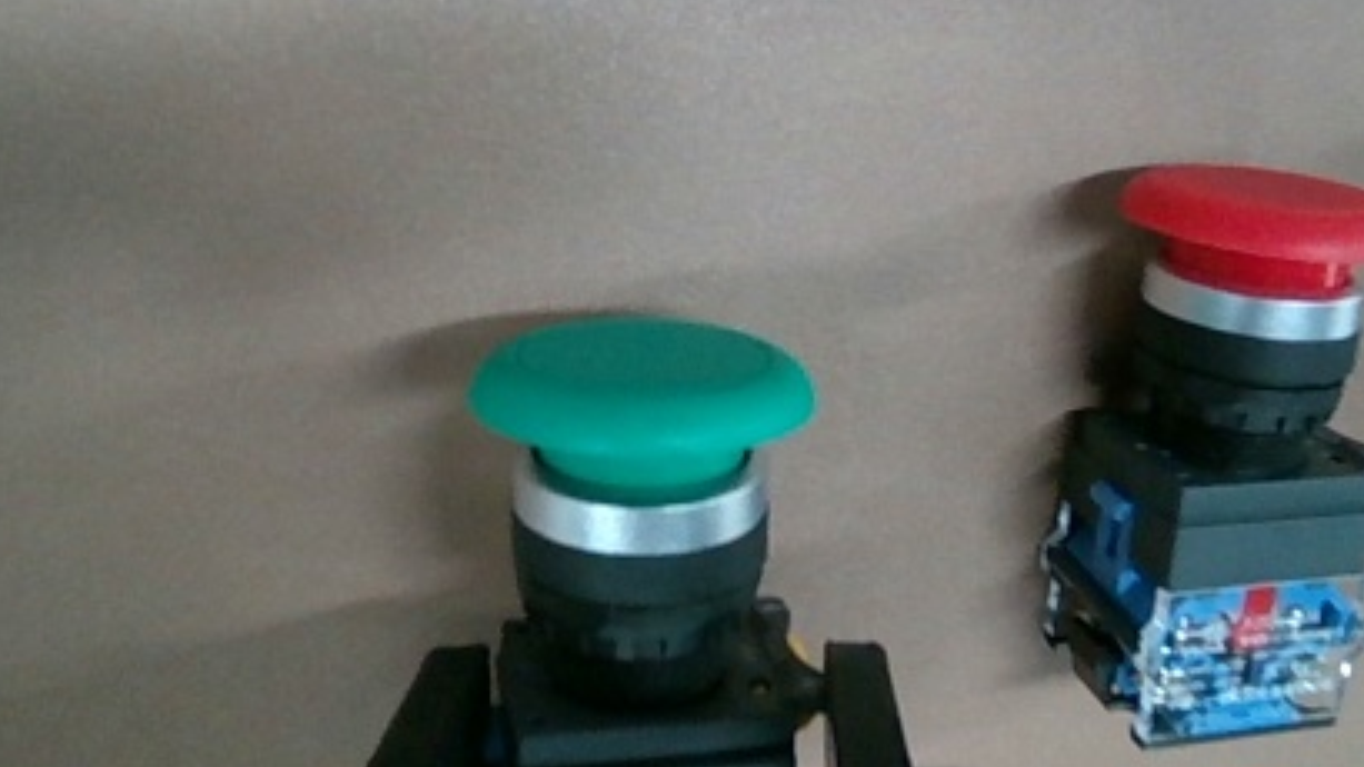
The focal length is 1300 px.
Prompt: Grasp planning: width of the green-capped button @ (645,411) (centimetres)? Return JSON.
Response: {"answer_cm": 3.6}

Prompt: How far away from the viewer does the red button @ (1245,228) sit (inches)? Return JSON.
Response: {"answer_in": 6.3}

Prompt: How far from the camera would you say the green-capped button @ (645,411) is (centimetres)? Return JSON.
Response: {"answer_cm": 13.2}

